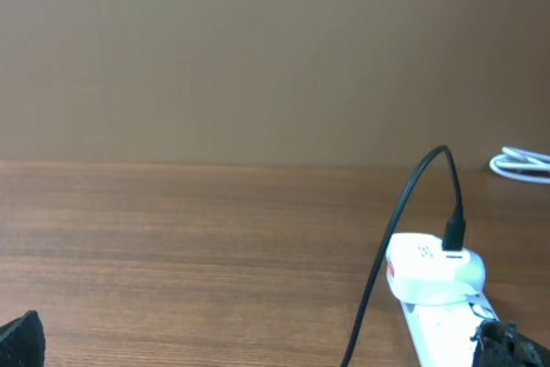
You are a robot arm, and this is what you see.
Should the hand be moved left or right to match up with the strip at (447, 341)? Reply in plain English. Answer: I'd say right.
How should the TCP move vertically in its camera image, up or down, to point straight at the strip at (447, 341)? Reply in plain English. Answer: Shift down, then it points at the strip at (447, 341).
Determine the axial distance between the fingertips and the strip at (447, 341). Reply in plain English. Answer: 0.167 metres ahead.
